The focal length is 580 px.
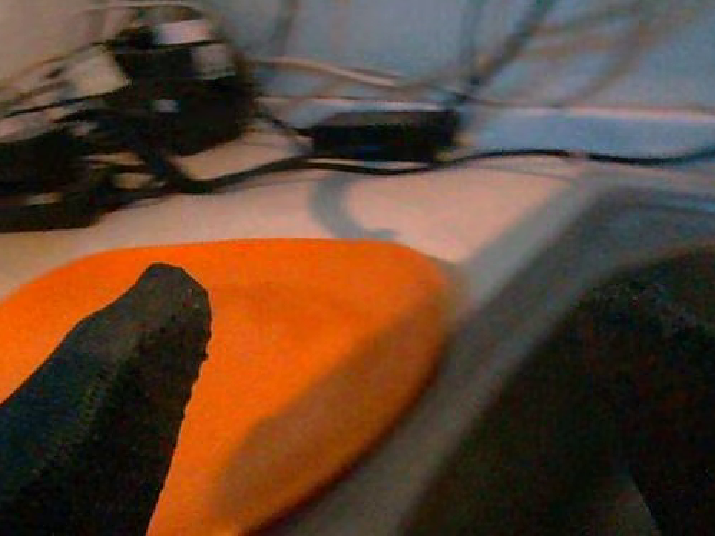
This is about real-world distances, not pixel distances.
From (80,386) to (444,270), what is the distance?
10.62 inches

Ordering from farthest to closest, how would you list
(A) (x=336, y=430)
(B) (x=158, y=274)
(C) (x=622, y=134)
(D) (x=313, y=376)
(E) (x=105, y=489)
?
(C) (x=622, y=134), (D) (x=313, y=376), (A) (x=336, y=430), (B) (x=158, y=274), (E) (x=105, y=489)

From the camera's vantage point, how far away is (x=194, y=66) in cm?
59.1

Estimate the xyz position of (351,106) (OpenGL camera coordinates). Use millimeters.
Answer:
(-6, 159, -562)

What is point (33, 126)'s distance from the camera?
0.47 metres

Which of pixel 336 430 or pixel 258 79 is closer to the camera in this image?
pixel 336 430

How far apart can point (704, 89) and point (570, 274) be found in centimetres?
18.3

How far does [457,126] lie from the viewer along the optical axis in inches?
19.05

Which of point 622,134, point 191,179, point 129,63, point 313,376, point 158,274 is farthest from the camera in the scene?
point 129,63

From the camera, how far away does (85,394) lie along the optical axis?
66mm

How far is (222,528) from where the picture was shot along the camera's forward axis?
6.97 inches

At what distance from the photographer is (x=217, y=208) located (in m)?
0.46

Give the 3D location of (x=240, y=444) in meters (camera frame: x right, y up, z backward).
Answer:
(-0.043, -0.064, -0.210)

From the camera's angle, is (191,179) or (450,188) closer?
(450,188)

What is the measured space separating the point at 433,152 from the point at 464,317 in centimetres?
23.3

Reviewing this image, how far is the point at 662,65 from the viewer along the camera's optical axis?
15.01 inches

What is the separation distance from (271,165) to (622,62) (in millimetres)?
284

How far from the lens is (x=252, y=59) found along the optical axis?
631 millimetres

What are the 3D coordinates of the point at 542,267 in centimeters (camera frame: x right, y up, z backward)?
(10.1, 0.0, -31.3)

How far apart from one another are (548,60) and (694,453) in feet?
1.32

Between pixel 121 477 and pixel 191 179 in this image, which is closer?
pixel 121 477

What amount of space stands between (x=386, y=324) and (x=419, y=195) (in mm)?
186

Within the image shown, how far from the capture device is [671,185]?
0.37 metres
